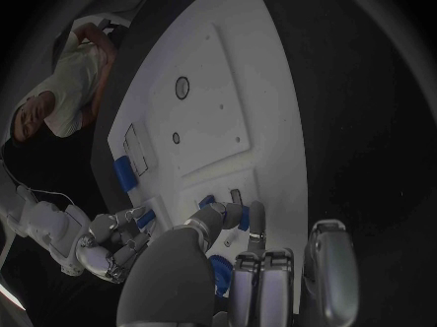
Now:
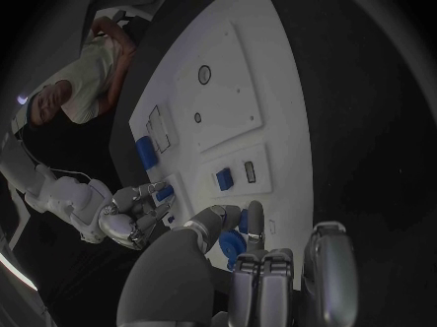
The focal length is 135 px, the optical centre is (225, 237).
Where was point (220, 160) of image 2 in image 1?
[203, 185]
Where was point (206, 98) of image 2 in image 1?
[185, 115]
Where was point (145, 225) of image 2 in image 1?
[123, 258]
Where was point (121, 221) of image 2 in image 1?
[98, 254]
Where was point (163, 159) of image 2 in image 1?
[142, 181]
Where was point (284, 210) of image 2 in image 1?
[275, 238]
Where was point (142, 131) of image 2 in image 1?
[120, 150]
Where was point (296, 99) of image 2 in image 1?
[290, 116]
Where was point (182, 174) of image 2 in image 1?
[163, 198]
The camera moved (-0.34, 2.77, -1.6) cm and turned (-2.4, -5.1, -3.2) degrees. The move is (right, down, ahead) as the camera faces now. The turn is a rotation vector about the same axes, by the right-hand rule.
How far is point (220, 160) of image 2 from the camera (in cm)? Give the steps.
Same point in image 1: (203, 185)
Lens distortion: too large to triangulate
Depth by eye ≈ 17.5 cm
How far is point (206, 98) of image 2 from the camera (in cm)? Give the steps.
Same point in image 1: (185, 115)
Lens distortion: too large to triangulate
Depth by eye ≈ 13.6 cm
